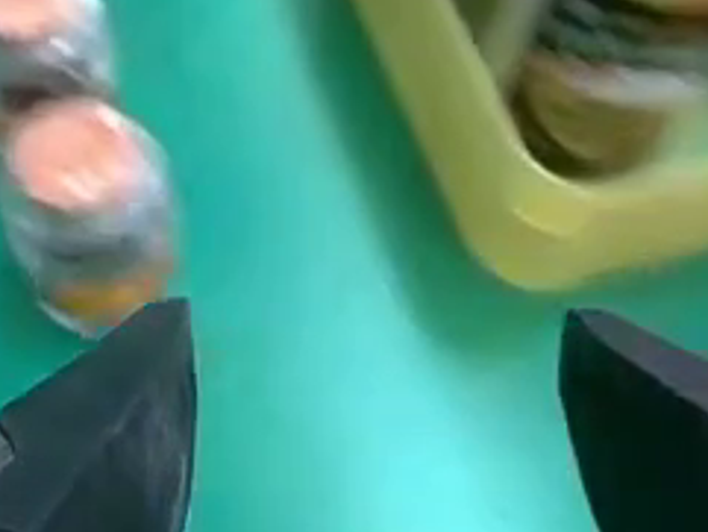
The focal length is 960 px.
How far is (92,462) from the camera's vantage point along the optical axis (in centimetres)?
6.9

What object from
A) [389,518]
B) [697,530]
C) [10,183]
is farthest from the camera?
[389,518]

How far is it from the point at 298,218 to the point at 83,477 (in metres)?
0.218

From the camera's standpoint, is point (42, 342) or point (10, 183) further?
point (42, 342)

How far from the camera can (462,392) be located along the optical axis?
0.864 ft

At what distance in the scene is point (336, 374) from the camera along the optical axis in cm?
26.2

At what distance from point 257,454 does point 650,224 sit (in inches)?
4.57

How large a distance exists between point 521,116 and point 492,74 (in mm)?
15

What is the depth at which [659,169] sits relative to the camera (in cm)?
30.0

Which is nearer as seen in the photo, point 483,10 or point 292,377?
point 292,377

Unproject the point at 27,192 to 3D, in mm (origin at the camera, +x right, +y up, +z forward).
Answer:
(-74, 17, 214)

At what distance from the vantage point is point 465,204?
0.274 meters

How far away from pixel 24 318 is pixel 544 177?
0.469ft

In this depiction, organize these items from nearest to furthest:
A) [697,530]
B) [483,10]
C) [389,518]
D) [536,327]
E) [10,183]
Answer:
[697,530] < [10,183] < [389,518] < [536,327] < [483,10]

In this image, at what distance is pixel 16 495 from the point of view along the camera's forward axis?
2.51 inches

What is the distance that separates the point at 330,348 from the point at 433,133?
70 mm

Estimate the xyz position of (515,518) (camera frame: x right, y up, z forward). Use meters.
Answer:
(0.040, -0.062, 0.249)

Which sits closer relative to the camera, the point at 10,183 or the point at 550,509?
the point at 10,183

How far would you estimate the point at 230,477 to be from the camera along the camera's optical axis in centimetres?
24.6

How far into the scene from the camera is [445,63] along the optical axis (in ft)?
0.834

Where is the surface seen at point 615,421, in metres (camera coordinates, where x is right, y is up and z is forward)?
(0.025, -0.015, 0.096)

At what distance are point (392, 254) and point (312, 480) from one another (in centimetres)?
7.0

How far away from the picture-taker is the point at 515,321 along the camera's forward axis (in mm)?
275
